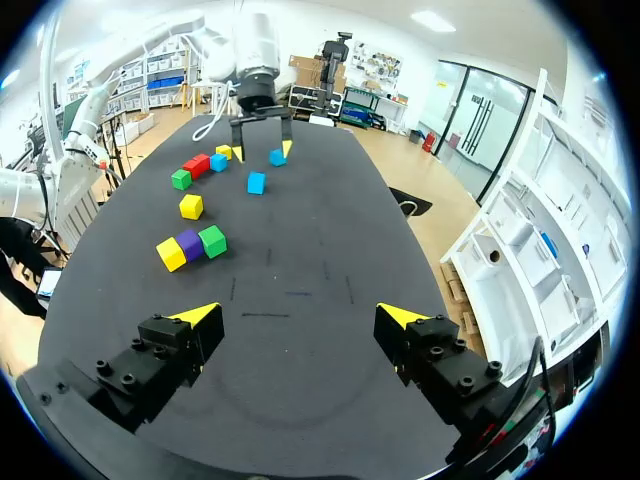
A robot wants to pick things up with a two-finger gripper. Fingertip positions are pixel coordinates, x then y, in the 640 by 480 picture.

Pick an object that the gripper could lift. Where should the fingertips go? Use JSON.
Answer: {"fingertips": [[244, 185], [269, 188]]}

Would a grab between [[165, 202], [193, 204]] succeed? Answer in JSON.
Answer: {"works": false, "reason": "finger_hits_object"}

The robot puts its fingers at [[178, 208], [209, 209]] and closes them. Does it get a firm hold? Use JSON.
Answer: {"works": true}

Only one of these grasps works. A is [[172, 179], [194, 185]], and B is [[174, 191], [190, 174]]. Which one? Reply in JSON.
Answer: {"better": "A", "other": "blocked"}

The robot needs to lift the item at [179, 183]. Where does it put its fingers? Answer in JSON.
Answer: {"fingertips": [[169, 181], [195, 185]]}

